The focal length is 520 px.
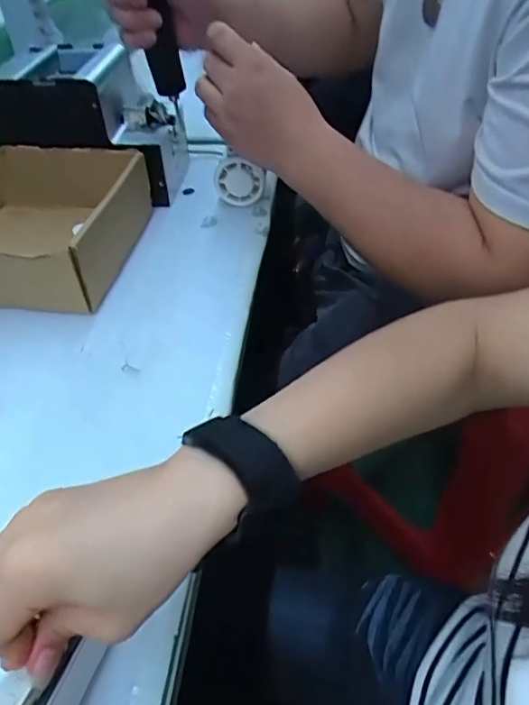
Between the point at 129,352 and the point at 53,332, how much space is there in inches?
3.16

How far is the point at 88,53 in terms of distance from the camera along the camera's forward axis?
2.001 ft

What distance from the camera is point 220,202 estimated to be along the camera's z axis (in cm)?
59.7

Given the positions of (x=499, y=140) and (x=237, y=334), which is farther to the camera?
(x=237, y=334)

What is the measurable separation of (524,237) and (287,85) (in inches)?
10.36

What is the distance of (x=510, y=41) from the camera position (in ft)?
1.091

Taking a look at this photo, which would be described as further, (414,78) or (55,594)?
(414,78)

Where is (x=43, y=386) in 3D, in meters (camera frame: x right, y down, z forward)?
(-0.177, 0.027, 0.416)

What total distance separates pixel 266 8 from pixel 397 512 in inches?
33.29

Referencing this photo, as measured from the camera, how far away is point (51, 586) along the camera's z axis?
0.200m

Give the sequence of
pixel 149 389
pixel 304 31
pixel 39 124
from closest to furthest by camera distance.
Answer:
pixel 149 389 → pixel 39 124 → pixel 304 31

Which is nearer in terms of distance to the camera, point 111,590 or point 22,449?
point 111,590

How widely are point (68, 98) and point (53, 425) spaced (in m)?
0.341

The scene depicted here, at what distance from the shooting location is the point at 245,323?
45.5 cm

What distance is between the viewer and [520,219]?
0.359 metres

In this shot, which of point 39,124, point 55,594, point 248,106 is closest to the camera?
point 55,594

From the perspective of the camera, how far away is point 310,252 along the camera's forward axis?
30.79 inches

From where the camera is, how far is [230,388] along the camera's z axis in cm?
40.9

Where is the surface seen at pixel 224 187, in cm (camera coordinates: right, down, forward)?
(-4.6, -18.8, 59.3)

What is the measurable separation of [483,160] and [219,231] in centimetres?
27.8

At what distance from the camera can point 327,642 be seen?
0.505m

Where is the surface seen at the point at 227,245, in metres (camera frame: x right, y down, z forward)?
(-0.038, -0.112, 0.544)

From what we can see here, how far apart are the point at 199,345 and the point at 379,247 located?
0.173 meters
